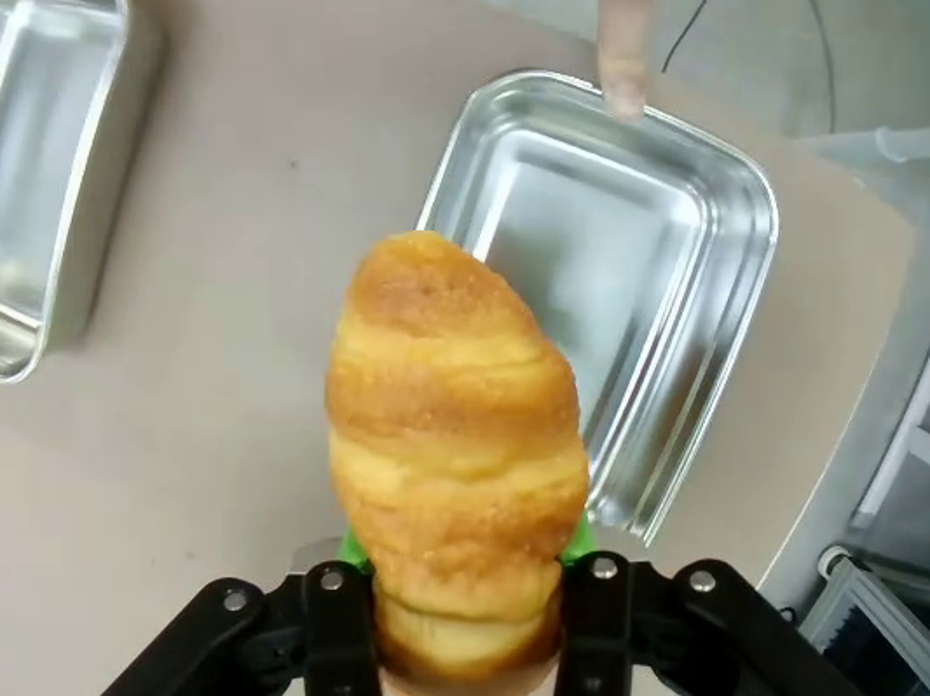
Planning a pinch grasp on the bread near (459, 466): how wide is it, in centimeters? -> approx. 4.4cm
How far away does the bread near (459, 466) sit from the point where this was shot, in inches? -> approx. 3.9in
